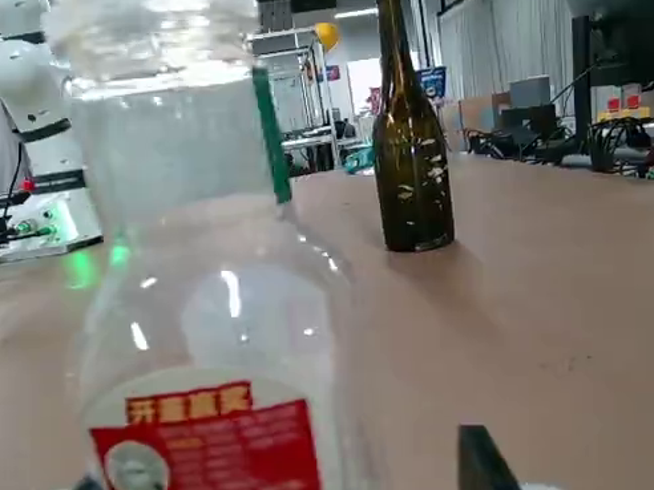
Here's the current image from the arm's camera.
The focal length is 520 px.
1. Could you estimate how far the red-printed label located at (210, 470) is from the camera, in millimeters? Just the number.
85
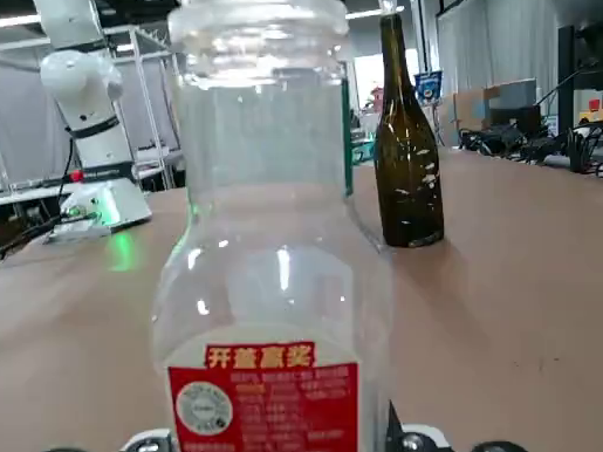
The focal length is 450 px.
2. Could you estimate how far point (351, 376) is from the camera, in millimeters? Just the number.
95
